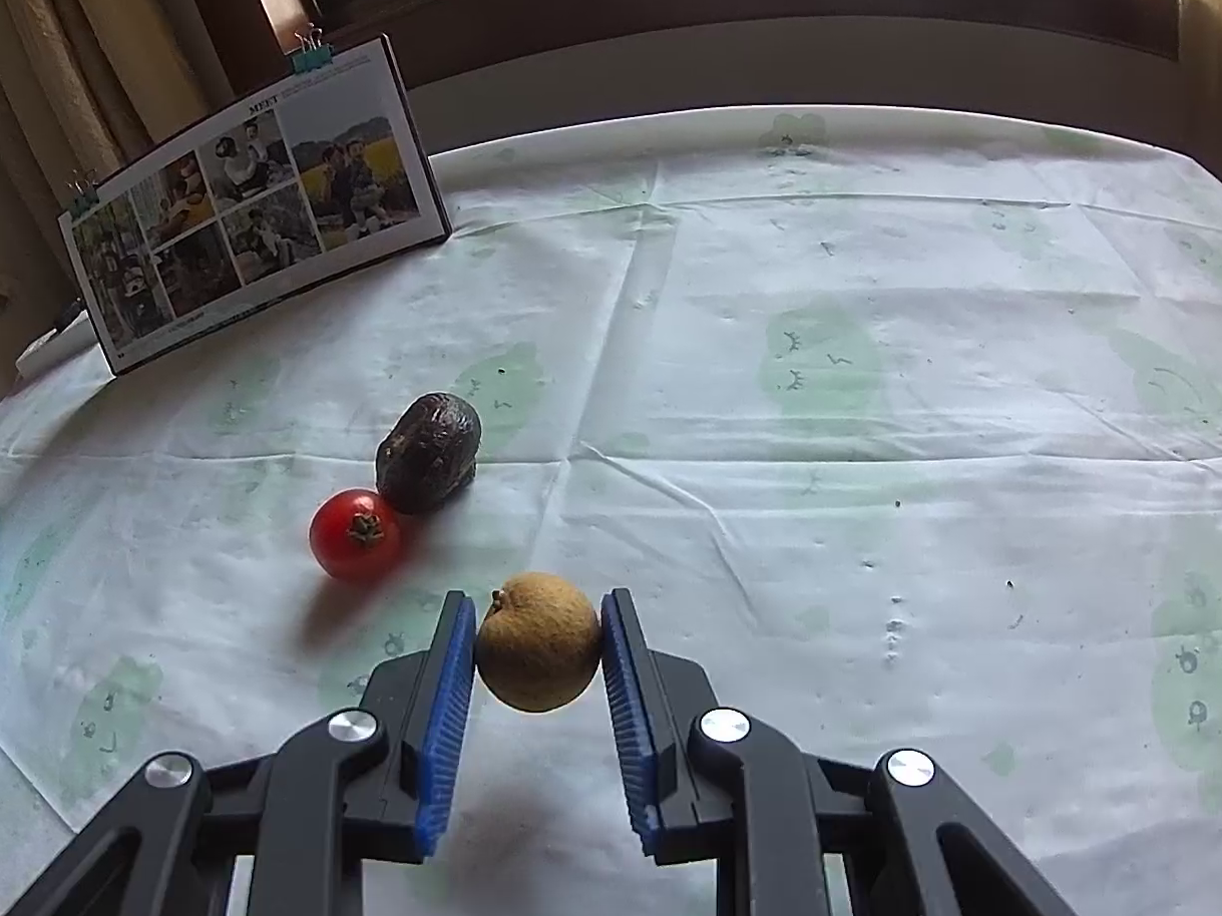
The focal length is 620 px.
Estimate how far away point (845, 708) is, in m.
0.116
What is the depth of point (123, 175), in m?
0.339
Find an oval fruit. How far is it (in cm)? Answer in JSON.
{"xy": [540, 629], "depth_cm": 11.2}
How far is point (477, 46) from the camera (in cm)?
62.1
